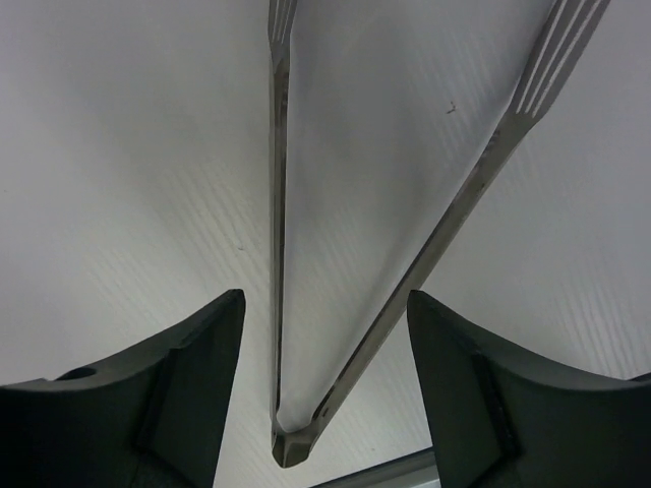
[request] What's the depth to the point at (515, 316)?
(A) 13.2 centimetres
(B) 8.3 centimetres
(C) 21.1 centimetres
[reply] (C) 21.1 centimetres
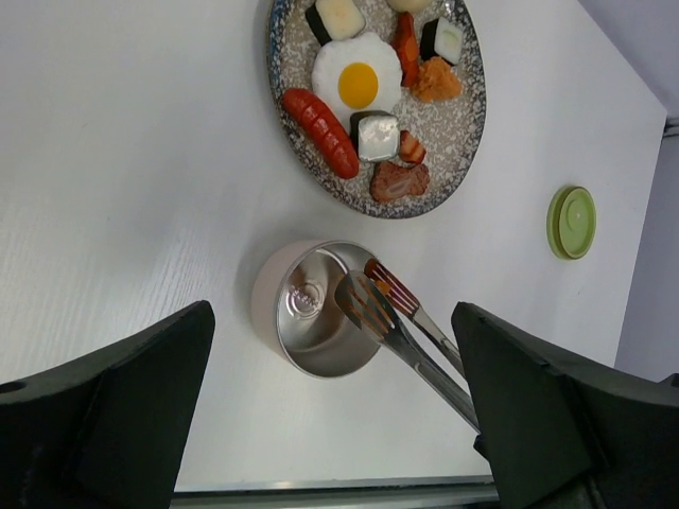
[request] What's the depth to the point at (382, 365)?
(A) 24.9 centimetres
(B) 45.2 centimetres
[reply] (B) 45.2 centimetres
